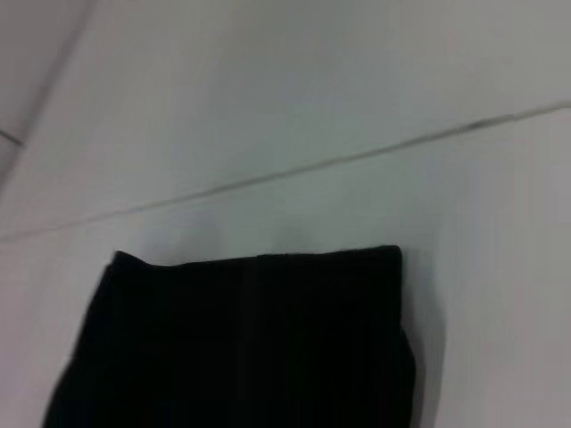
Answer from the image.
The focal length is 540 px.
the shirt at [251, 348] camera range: 347 mm
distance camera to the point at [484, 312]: 281 mm
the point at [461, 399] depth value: 267 mm
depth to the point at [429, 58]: 393 mm
